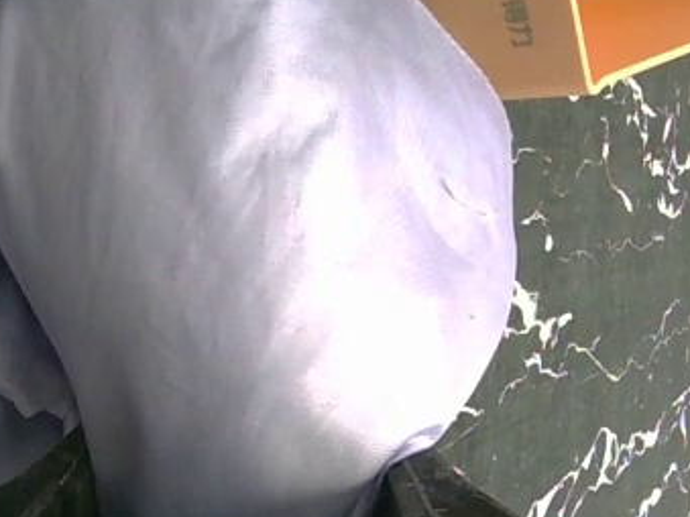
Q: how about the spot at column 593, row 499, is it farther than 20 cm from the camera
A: Yep
